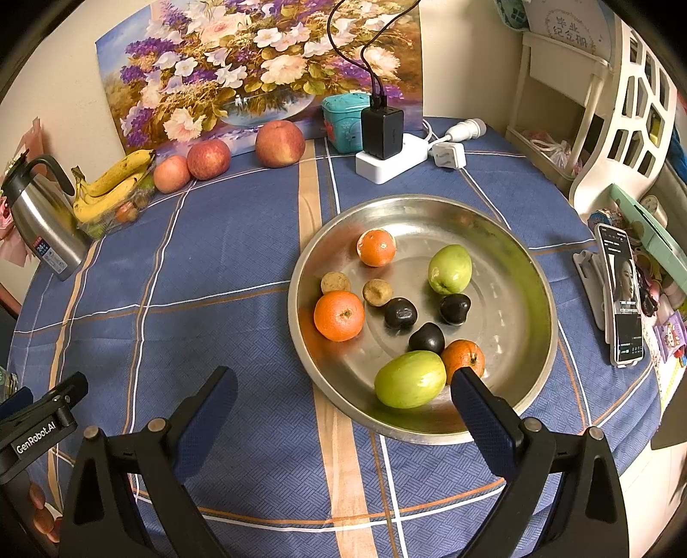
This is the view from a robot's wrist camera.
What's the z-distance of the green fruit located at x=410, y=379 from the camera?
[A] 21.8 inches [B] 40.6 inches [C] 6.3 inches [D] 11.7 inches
C

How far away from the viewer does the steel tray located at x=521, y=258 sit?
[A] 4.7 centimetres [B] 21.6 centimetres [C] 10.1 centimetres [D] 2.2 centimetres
B

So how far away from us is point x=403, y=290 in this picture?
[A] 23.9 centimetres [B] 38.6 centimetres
A

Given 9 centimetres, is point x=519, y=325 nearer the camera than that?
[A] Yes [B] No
B

